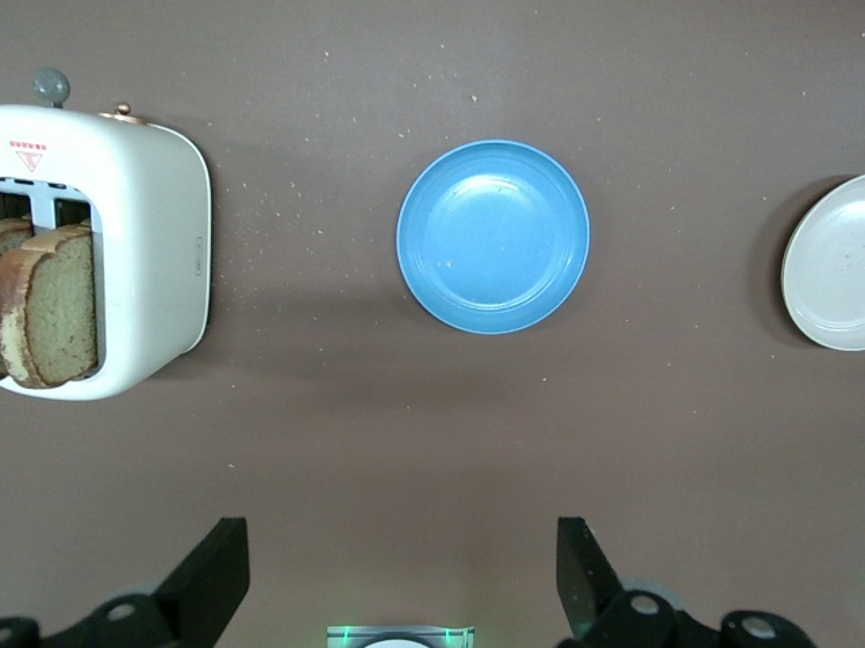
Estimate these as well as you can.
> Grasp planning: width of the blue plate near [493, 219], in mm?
Roughly 197 mm
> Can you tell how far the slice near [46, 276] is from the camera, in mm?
Roughly 341 mm
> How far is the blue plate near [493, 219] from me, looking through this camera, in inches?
Roughly 21.6 in
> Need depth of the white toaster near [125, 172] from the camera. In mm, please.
Roughly 380 mm
